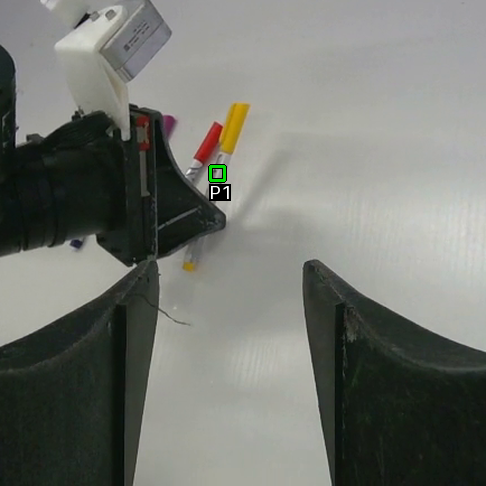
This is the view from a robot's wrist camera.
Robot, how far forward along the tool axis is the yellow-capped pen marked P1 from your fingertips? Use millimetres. Approximately 188mm.
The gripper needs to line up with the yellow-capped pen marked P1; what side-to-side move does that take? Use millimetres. 12mm left.
